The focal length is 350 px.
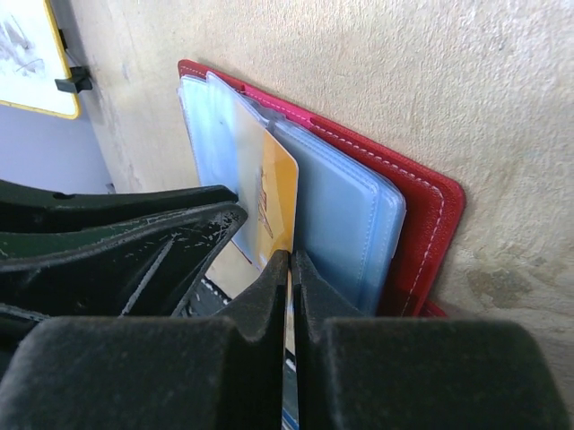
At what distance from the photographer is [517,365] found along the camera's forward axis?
0.104 feet

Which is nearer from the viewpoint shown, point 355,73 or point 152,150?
point 355,73

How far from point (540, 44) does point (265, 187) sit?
102mm

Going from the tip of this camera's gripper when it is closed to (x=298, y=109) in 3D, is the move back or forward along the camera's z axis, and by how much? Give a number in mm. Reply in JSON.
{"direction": "back", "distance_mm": 24}

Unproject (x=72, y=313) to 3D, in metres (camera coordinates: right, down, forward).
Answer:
(-0.092, 0.039, 0.146)

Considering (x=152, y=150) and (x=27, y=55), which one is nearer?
(x=152, y=150)

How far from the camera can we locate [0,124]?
21.91 inches

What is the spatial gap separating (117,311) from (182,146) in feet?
0.429

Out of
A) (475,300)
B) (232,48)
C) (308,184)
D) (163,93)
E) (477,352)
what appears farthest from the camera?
(163,93)

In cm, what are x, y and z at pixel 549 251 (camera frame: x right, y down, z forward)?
(5.6, 0.7, 7.5)

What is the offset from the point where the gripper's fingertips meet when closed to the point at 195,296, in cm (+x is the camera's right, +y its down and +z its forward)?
(-9.6, 6.0, 20.2)

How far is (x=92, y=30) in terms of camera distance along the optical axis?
0.350 m

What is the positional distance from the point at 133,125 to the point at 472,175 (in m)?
0.342

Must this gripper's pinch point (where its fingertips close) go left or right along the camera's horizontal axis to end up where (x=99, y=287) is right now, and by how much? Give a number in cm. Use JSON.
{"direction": "left", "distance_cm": 8.2}

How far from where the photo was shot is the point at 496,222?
0.083m

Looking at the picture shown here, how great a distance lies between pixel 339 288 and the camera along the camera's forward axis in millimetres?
130

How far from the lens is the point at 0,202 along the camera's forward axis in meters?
0.145

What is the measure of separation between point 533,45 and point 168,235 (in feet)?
0.463

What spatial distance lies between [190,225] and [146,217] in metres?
0.025

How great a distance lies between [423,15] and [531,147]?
0.038 meters

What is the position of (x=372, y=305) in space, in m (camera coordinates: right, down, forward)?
(0.027, 0.029, 0.117)

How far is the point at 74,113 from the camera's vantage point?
45.4 centimetres

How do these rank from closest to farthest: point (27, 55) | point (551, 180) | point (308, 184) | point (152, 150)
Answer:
1. point (551, 180)
2. point (308, 184)
3. point (152, 150)
4. point (27, 55)

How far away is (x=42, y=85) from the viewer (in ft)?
1.450

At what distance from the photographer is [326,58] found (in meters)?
0.109

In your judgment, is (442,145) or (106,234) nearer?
(442,145)

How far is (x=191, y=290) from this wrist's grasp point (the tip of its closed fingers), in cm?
5.8
